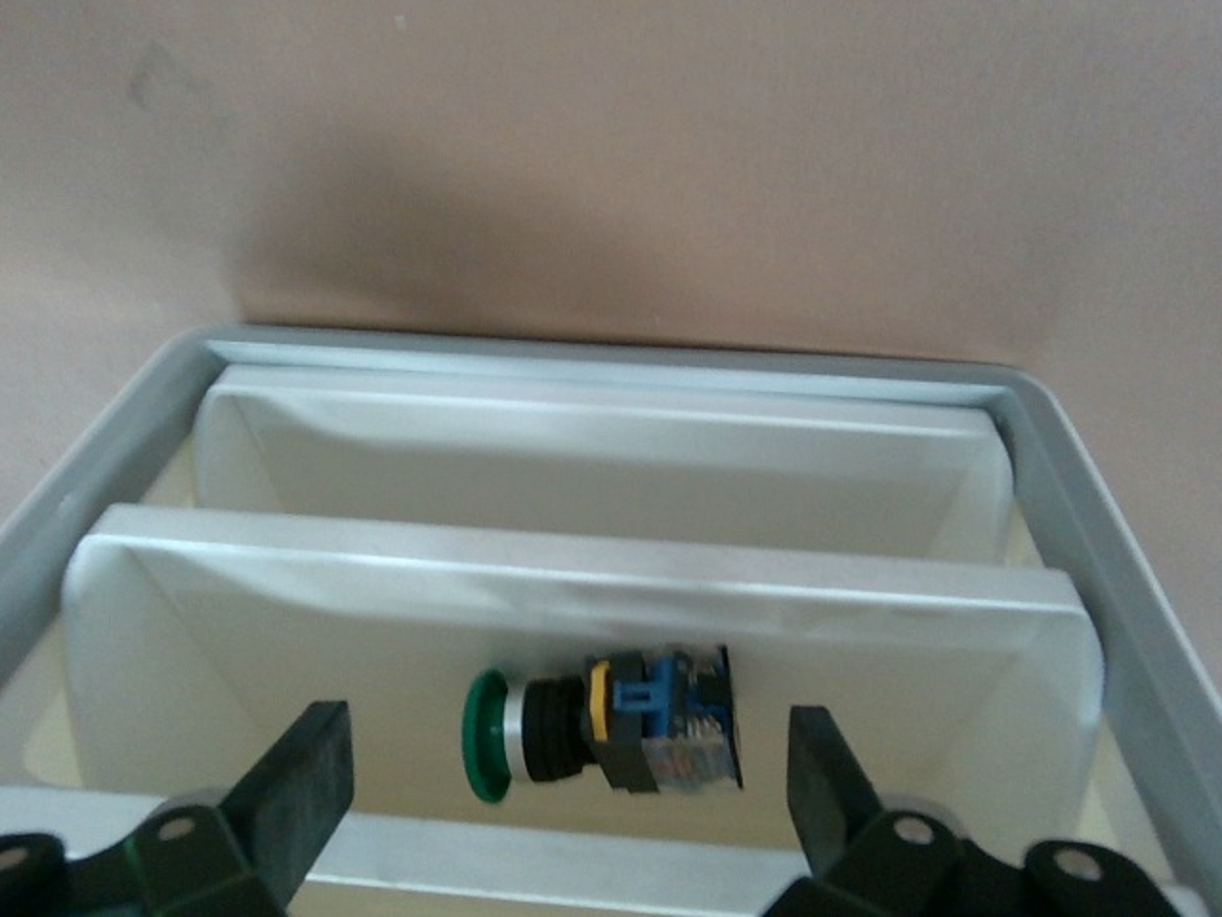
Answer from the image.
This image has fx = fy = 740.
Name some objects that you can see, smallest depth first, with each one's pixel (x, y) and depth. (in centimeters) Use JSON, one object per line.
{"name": "gray plastic crate", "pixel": [1163, 711], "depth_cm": 15.2}
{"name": "white plastic bin", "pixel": [193, 637], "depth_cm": 22.0}
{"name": "white plastic bin", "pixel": [768, 470], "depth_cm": 24.3}

